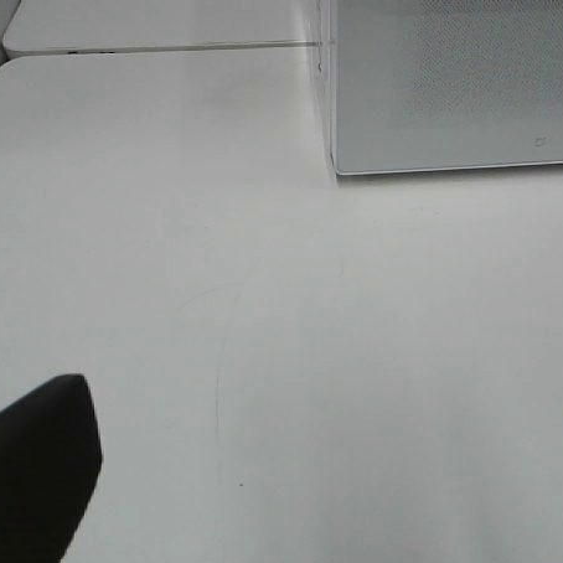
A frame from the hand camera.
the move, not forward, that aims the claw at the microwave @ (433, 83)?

7.6 centimeters right; 3.9 centimeters up

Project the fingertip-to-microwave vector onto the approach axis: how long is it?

38.7 centimeters

